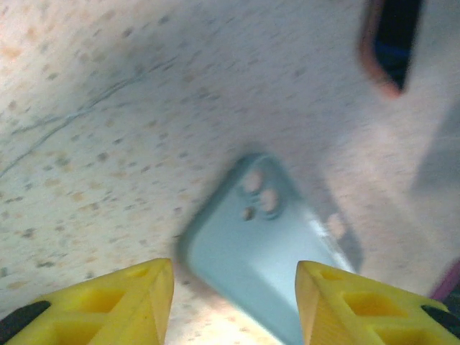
How far do the fingertips need to slide left or right to match up with the case @ [266, 247]?
Answer: Right by 1.9 centimeters
If the hand keeps moving straight where it points, how far until the fingertips are level with the case @ [266, 247]?
(A) 6.0 centimeters
(B) 9.8 centimeters
Answer: (A)
